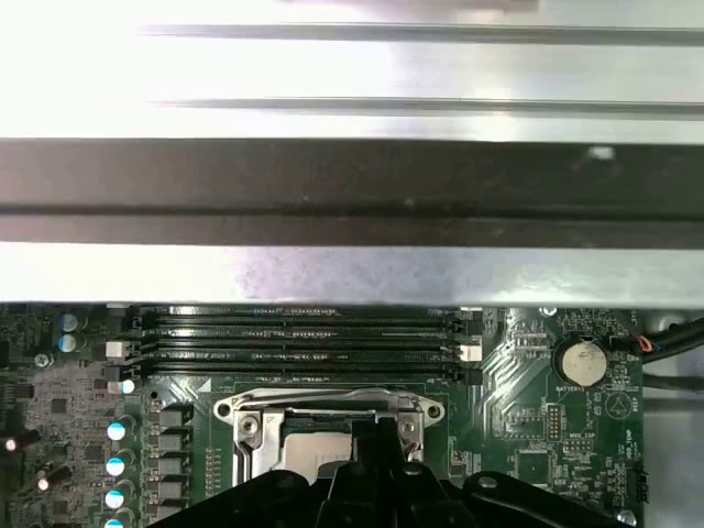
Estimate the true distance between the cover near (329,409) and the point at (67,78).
0.214 metres
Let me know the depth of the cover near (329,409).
0.192 metres
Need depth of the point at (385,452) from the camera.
0.126 metres
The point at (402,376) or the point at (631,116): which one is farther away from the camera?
the point at (631,116)
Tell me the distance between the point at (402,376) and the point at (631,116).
0.183 metres
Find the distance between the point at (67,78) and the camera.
0.224 metres
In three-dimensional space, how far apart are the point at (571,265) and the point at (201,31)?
0.237 metres
